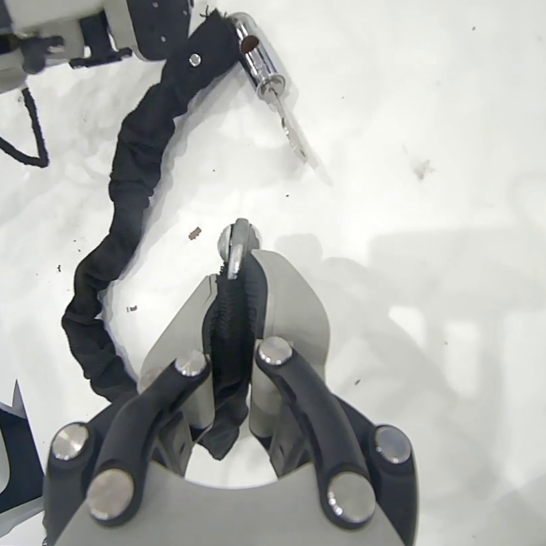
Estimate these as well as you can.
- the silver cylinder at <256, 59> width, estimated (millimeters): 18
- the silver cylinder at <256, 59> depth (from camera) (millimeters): 169
